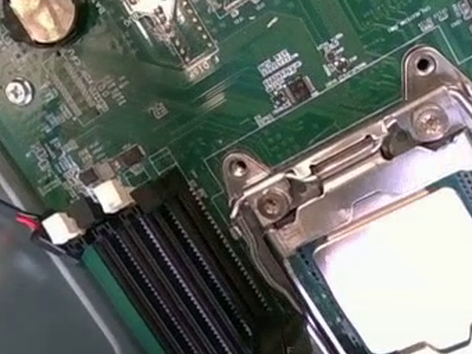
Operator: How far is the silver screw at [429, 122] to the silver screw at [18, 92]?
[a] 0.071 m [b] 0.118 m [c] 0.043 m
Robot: [b]
